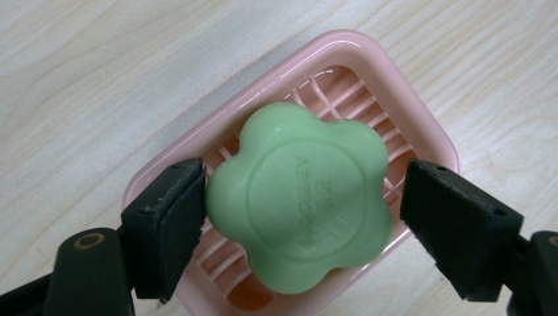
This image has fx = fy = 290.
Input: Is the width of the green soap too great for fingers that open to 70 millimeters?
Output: nope
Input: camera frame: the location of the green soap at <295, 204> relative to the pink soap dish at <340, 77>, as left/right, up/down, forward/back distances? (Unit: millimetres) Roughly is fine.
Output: left 22 millimeters, then down 50 millimeters, then back 38 millimeters
